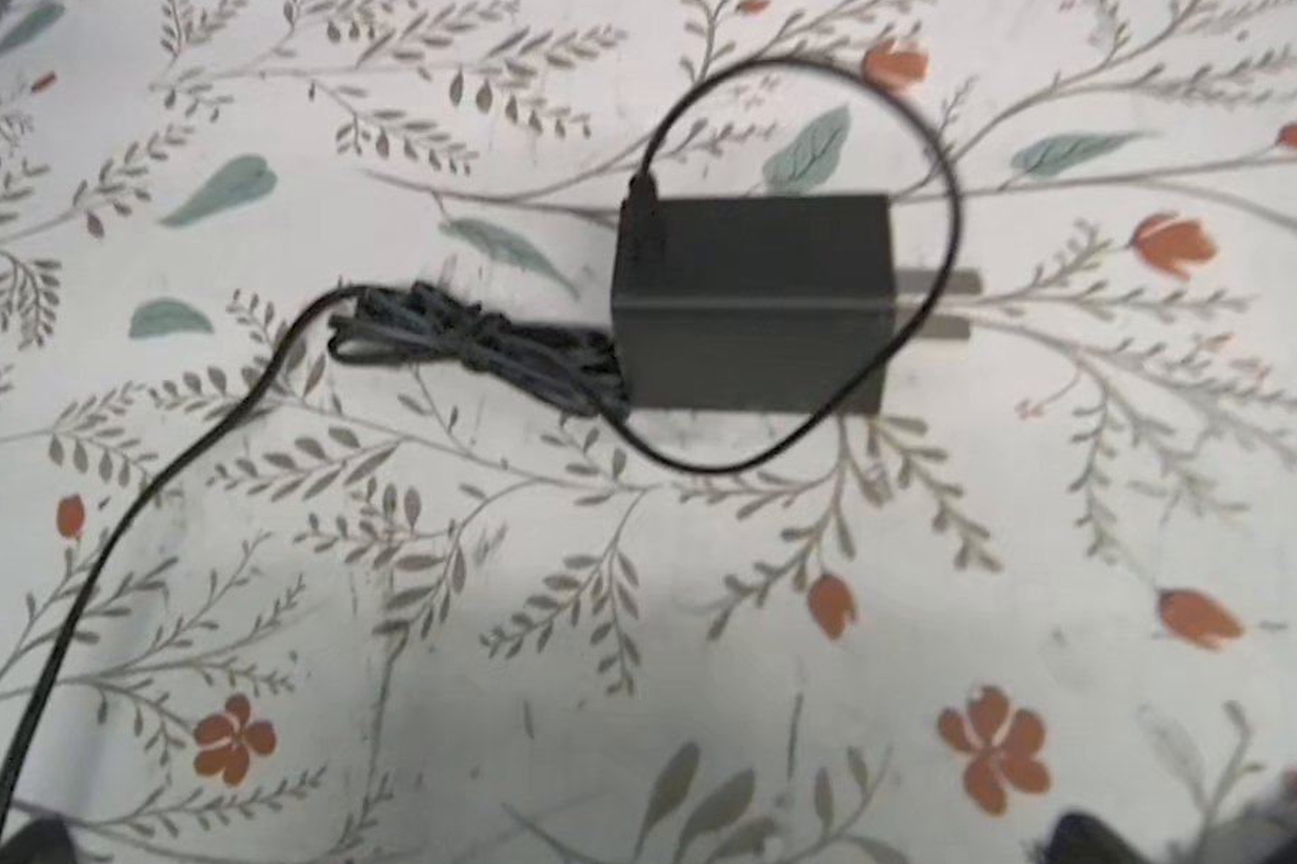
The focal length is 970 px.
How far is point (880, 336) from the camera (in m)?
0.165
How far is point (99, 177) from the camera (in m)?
0.266
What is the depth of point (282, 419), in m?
0.210
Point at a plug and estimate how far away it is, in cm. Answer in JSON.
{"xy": [752, 283], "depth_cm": 16.5}
